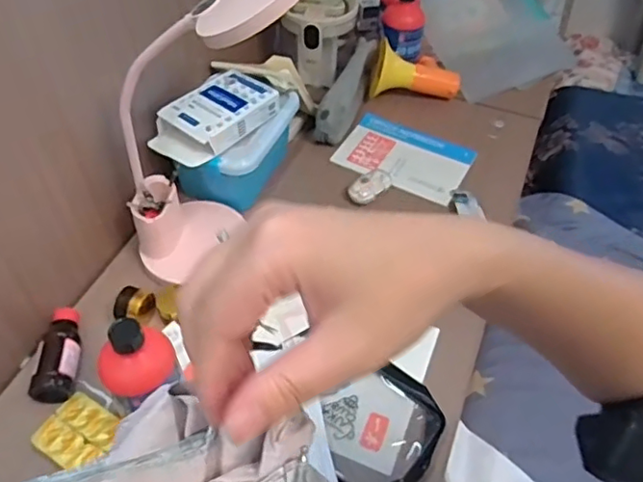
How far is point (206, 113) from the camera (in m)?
0.79
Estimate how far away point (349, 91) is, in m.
0.94
